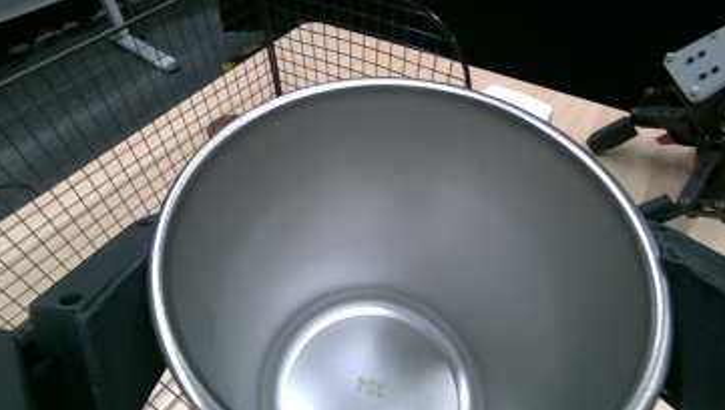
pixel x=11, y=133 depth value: 61.6 in
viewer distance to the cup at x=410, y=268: 4.7 in
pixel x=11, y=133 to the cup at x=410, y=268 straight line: 77.5 in
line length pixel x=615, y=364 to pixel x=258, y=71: 21.8 in
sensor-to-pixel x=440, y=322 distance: 4.6 in
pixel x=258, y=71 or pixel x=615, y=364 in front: pixel x=615, y=364
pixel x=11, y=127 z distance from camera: 62.7 in
